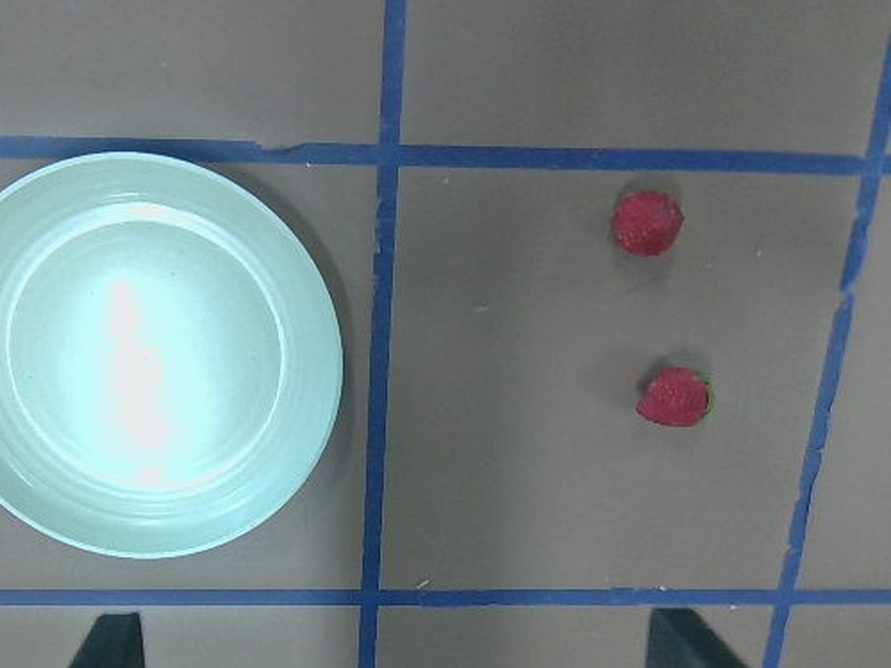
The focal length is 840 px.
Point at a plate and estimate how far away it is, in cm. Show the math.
Location: (134, 358)
Opposite edges: (133, 154), (133, 556)
Apparent span = 556 - 154 = 402 px
True span ≈ 19.6 cm
Depth = focal length × true span / apparent span = 840 × 19.6 / 402 = 41.0 cm
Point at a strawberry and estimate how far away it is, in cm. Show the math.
Location: (679, 397)
Opposite edges: (651, 384), (704, 414)
Apparent span = √((704 - 651)² + (414 - 384)²) = 61 px
True span ≈ 2.9 cm
Depth = focal length × true span / apparent span = 840 × 2.9 / 61 = 39.9 cm
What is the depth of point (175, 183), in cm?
38.1
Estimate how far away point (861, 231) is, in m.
0.414
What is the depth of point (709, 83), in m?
0.391
